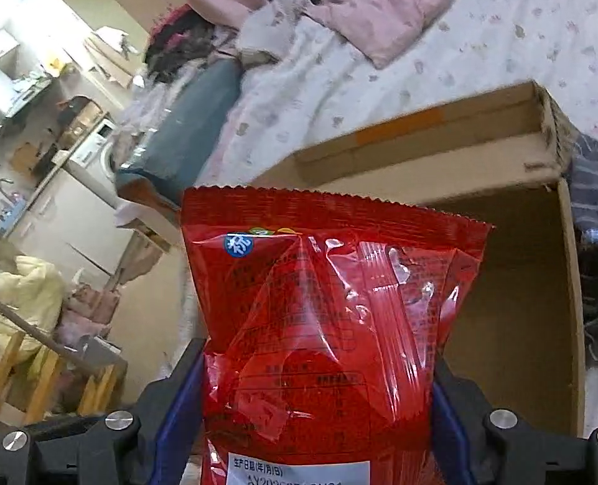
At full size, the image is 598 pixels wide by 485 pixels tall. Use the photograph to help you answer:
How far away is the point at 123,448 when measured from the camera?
0.065 meters

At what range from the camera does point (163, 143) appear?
23.65 inches

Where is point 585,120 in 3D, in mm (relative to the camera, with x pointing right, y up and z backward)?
(296, 128, -301)

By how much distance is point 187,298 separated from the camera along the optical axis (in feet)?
1.760

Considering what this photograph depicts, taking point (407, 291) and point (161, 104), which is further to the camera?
point (161, 104)

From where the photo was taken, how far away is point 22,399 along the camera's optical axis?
1514mm

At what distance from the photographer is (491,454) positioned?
6.3cm

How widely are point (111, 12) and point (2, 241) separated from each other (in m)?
2.078

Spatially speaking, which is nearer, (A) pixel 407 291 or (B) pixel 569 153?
(A) pixel 407 291

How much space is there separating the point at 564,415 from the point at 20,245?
2.682m

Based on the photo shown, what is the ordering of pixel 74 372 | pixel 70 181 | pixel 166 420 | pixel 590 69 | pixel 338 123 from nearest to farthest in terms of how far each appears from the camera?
pixel 166 420 < pixel 590 69 < pixel 338 123 < pixel 74 372 < pixel 70 181

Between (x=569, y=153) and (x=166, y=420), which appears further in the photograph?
(x=569, y=153)

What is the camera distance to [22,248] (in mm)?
2007

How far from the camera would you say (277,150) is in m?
0.595

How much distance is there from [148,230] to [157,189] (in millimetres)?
579

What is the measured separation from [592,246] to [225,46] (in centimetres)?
91.2

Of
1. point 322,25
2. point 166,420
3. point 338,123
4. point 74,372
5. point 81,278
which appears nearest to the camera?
point 166,420

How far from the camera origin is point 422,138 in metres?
0.367

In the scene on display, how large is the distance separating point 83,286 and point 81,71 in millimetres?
1794

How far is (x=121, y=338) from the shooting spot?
6.294 feet

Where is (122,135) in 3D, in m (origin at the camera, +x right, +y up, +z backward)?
(-0.463, 0.282, -0.905)

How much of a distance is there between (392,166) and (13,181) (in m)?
3.118

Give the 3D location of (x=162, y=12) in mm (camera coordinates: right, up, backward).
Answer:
(-573, 957, -1314)
